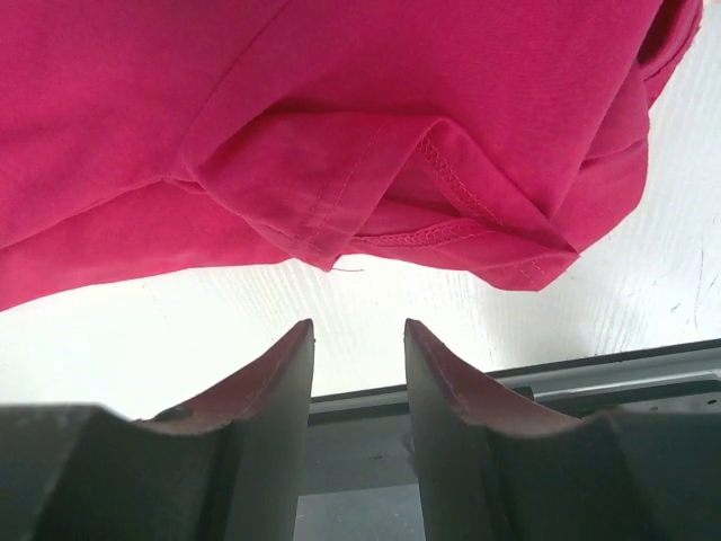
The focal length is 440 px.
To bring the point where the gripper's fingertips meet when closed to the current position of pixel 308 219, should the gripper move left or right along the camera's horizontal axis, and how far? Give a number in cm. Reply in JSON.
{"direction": "left", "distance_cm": 1.9}

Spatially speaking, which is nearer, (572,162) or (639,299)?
(572,162)

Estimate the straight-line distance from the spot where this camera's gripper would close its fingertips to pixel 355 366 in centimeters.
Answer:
15.2

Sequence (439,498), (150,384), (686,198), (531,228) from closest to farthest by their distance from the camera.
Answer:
(439,498), (531,228), (686,198), (150,384)

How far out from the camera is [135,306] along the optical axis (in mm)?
249

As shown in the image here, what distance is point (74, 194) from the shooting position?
17.8 cm

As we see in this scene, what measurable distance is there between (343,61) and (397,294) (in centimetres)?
13.5

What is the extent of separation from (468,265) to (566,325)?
0.127 metres

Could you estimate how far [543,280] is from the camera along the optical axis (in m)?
0.182

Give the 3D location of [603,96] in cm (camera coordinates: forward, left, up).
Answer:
(13.3, -7.4, 5.5)

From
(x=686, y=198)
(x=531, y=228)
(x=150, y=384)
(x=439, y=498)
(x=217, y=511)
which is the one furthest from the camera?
(x=150, y=384)

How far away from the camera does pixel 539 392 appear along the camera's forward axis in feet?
1.058

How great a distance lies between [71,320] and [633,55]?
0.296 metres

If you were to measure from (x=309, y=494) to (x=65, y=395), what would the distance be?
247 mm

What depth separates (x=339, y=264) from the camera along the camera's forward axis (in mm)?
229

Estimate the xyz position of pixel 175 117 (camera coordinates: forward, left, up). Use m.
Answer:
(0.154, 0.066, 0.056)

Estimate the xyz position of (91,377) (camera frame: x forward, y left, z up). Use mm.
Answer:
(297, 184, -68)

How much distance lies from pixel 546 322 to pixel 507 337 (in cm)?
2.5

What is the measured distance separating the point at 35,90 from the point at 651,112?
0.231 m

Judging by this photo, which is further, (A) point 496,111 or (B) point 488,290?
(B) point 488,290

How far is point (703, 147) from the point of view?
0.613 feet

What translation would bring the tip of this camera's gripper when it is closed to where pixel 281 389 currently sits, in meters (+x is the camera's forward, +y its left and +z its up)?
(-0.046, 0.018, -0.009)

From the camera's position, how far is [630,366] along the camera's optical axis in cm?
30.2

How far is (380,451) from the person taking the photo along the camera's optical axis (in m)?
0.378

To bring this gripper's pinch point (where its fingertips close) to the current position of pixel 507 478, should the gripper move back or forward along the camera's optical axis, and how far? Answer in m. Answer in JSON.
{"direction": "back", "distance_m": 0.093}

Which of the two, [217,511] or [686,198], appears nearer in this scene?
[217,511]

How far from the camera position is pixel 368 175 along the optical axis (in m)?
0.158
